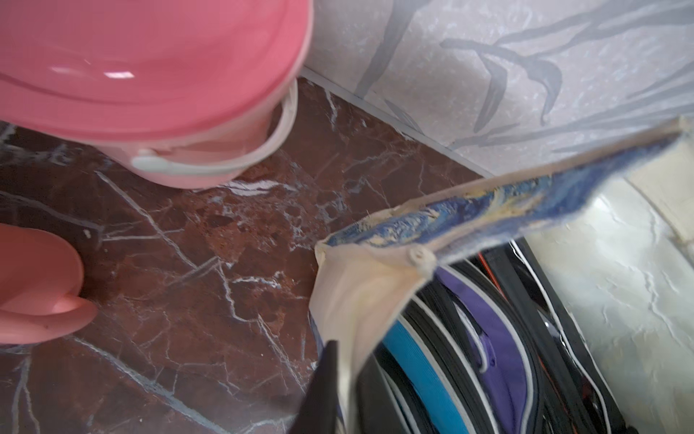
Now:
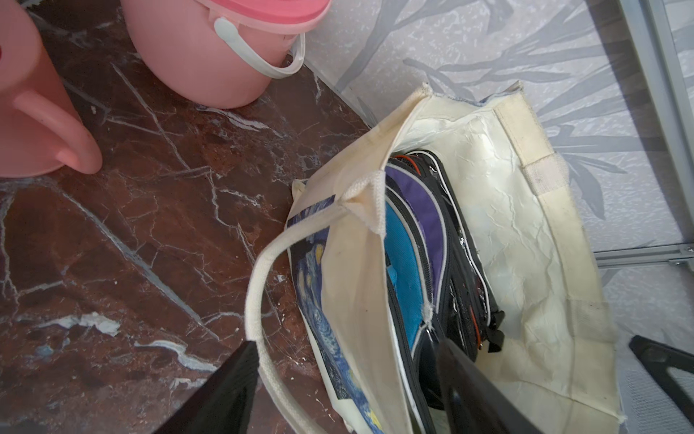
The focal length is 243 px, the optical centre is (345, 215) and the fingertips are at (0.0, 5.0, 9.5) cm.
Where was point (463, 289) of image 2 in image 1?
[564, 411]
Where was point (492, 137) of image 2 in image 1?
[609, 197]
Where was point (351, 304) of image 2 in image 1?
out of view
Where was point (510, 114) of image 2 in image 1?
[654, 172]
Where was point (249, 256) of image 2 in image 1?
[276, 349]
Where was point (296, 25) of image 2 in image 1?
[253, 110]
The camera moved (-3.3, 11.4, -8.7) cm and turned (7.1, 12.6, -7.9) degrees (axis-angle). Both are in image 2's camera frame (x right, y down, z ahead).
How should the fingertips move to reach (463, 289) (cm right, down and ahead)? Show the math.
Same point in image 1: (564, 411)
Lens distortion: small
Corrected for the turn = (564, 411) rotated by (-7.1, -12.6, 7.9) degrees = (472, 456)
Disparity in y = 456 - 289 = 167 px
Pixels from centre = 456 - 215 = 241 px
Depth = (focal length · move down - pixels from centre · move ahead) / disparity = (243 · 11.4 - 241 · (-8.7)) / 167 = (2770.2 - (-2096.7)) / 167 = 4866.9 / 167 = 29.1 cm
Right of the camera ≈ 14.3 cm
Down from the camera ≈ 8.3 cm
Offset = (right, down, depth) - fingertips = (14.3, 8.3, 29.1) - (0.0, 5.0, 9.5) = (14.3, 3.3, 19.6) cm
If I closed now, would that point be between the fingertips? no
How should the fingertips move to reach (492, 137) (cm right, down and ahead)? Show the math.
Same point in image 1: (609, 197)
Lens distortion: small
Corrected for the turn = (609, 197) rotated by (-7.1, -12.6, 7.9) degrees = (513, 255)
Disparity in y = 255 - 137 = 118 px
Pixels from centre = 255 - 215 = 40 px
Depth = (focal length · move down - pixels from centre · move ahead) / disparity = (243 · 11.4 - 40 · (-8.7)) / 118 = (2770.2 - (-348)) / 118 = 3118.2 / 118 = 26.4 cm
Right of the camera ≈ 16.0 cm
Down from the camera ≈ -7.9 cm
Offset = (right, down, depth) - fingertips = (16.0, -7.9, 26.4) - (0.0, 5.0, 9.5) = (16.0, -12.9, 16.9) cm
If I closed now, would that point be between the fingertips? no
